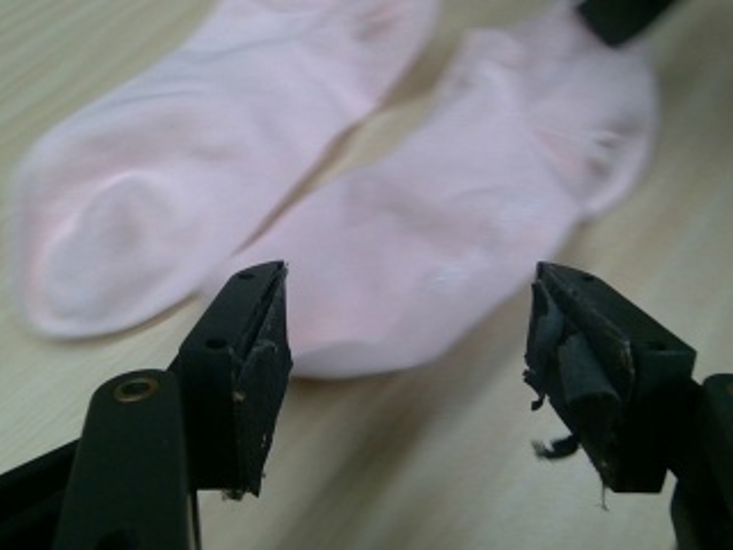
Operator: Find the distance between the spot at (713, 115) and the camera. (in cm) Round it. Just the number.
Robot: 20
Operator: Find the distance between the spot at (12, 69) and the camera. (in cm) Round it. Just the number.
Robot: 19
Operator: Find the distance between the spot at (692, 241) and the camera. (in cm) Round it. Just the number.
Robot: 18
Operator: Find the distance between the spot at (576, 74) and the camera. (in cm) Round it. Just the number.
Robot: 20
